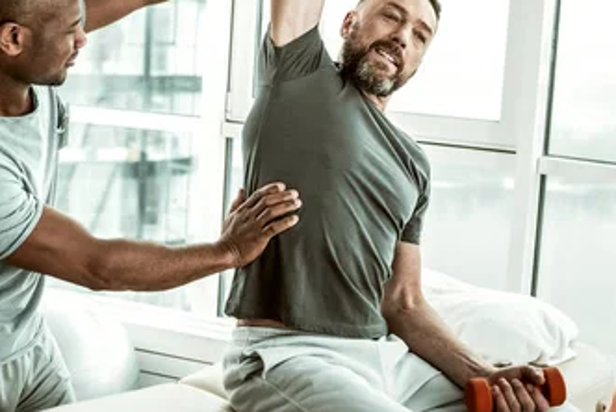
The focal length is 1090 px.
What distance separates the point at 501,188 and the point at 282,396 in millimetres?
1410

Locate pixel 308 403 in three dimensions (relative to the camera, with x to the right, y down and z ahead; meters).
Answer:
(0.00, 0.34, 1.90)

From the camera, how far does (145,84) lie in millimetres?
3685

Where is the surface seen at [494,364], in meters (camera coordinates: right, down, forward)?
(0.39, 0.33, 2.32)

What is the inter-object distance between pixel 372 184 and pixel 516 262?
1078 millimetres

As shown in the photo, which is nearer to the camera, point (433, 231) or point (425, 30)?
point (425, 30)

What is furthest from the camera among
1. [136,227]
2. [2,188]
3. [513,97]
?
[136,227]

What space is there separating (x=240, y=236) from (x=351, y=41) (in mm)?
545

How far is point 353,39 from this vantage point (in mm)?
2198

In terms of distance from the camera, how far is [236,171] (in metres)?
3.58

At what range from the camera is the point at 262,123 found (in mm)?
2089

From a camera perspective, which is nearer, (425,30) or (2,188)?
(2,188)

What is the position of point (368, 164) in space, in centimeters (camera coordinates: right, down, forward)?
(12, -8, 211)

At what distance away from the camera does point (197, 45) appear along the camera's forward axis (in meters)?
3.63

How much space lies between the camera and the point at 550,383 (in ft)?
6.83

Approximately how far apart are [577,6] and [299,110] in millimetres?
1264

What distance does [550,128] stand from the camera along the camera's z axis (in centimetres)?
308

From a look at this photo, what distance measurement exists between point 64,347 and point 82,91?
3.57ft

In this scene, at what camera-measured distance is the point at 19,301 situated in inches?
73.8

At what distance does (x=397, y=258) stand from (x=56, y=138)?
735 mm

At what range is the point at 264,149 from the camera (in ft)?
6.82

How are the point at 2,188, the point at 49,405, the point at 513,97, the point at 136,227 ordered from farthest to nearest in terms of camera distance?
the point at 136,227 > the point at 513,97 > the point at 49,405 > the point at 2,188

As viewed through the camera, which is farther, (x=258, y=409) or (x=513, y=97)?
(x=513, y=97)
